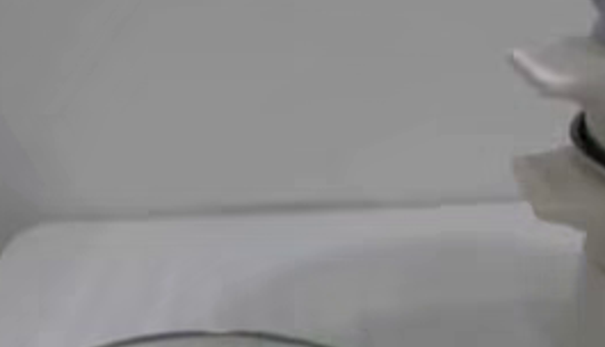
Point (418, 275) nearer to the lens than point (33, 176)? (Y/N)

Y

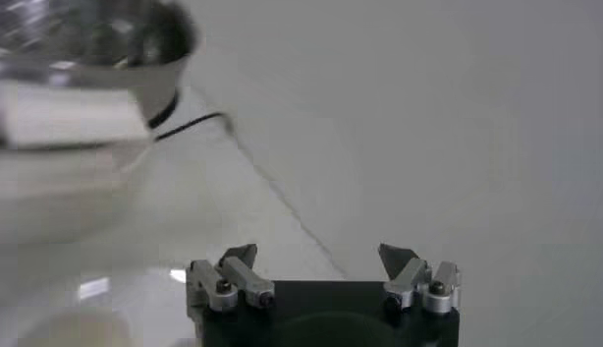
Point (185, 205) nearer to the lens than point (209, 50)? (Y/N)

Y

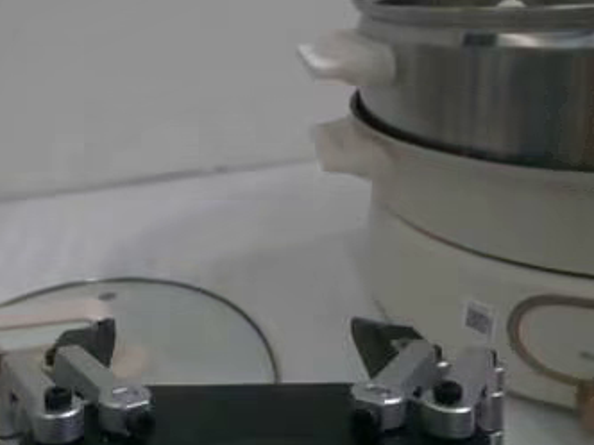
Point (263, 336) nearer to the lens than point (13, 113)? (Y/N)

Y

